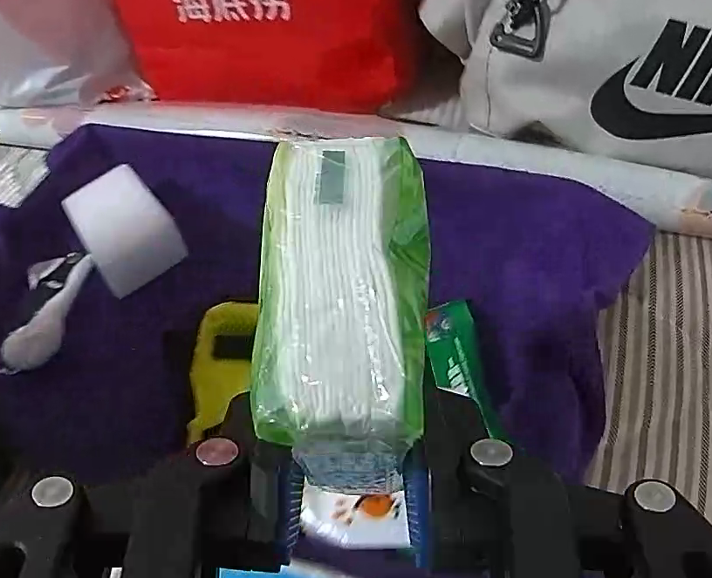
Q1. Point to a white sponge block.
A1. [125, 241]

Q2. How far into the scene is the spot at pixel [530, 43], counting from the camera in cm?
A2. 25.8 cm

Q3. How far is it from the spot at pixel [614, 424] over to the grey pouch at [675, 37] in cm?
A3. 19.3 cm

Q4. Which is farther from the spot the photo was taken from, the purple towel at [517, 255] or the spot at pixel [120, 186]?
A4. the spot at pixel [120, 186]

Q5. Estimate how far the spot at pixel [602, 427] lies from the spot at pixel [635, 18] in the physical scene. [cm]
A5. 19.9 cm

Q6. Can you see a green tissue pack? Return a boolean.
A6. true

